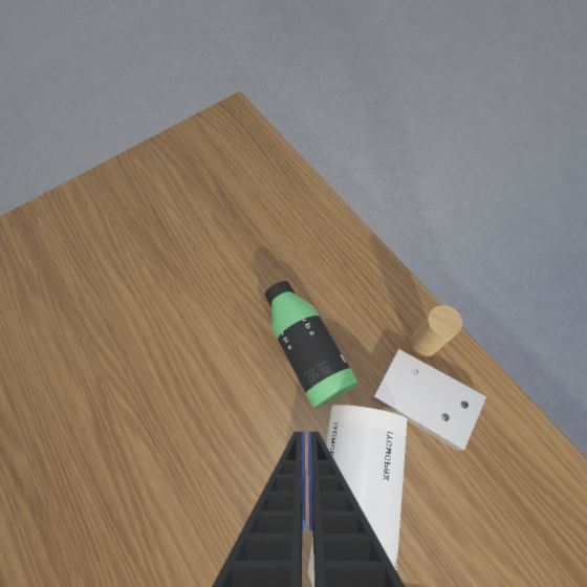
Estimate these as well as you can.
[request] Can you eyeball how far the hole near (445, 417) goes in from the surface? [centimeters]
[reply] 1.4 cm
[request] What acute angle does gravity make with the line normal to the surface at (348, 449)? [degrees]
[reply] 29 degrees
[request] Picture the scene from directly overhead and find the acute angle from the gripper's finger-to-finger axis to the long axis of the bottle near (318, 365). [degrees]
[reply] 62 degrees
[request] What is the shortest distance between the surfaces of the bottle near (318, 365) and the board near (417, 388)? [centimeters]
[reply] 1.9 cm
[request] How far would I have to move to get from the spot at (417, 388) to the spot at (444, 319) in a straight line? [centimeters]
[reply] 7.9 cm
